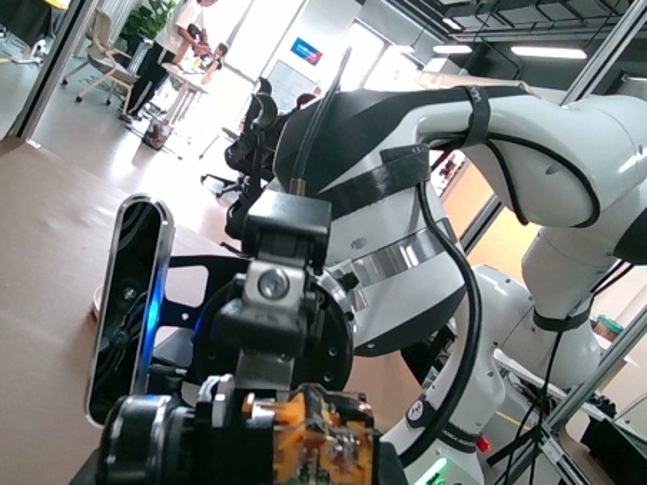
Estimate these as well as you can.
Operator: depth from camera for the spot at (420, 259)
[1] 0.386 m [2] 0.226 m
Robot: 1
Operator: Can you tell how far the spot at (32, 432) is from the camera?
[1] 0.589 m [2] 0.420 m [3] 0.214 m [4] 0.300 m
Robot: 1
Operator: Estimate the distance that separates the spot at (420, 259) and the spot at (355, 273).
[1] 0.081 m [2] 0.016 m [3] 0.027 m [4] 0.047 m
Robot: 4
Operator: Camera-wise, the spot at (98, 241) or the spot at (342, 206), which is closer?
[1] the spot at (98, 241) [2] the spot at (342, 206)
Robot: 2
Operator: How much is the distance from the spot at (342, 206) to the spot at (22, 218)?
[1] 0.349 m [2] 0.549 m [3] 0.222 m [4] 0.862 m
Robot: 4
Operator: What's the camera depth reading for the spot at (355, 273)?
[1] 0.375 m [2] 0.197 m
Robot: 1
